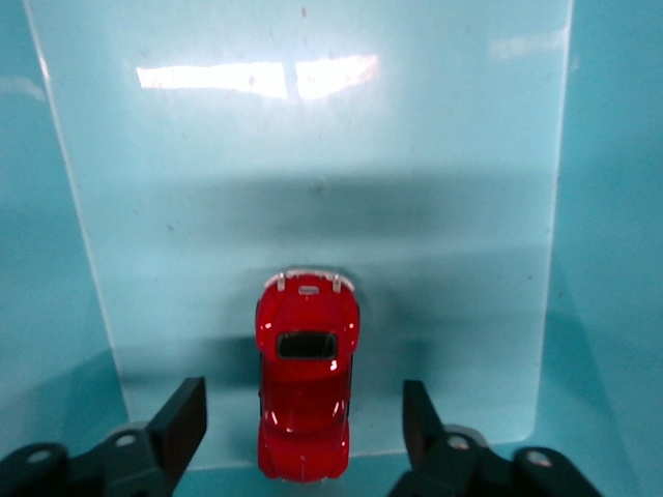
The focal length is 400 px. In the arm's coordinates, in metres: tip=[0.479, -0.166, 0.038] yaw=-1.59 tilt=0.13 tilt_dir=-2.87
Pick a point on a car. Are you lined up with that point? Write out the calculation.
Car: pixel (307, 310)
Where the gripper would land: (307, 386)
Offset right in the picture ≈ 0.000 m
Offset up in the picture ≈ 0.032 m
Picture right, in the arm's axes = (cos(yaw), sin(yaw)) = (cos(-1.59), sin(-1.59)) = (-0.019, -1.000)
Picture up, in the arm's axes = (-sin(yaw), cos(yaw)) = (1.000, -0.019)
Move = offset right * picture right + offset up * picture up = 0.000 * (-0.019, -1.000) + 0.032 * (1.000, -0.019) = (0.032, -0.001) m
New position = tip + move = (0.479, -0.166) + (0.032, -0.001) = (0.511, -0.167) m
Distance to move = sqrt(0.032^2 + (-0.001)^2) = 0.032 m
Lined up (within 0.02 m)? 0.032 >= 0.02, so no
